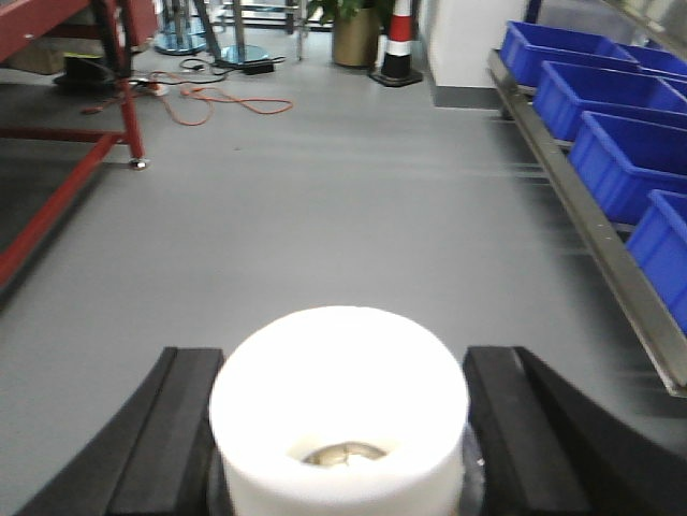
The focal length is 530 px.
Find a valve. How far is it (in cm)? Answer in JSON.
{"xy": [339, 403], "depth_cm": 12.1}
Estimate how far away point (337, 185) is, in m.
2.200
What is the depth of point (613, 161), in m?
1.484
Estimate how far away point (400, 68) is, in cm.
302.0
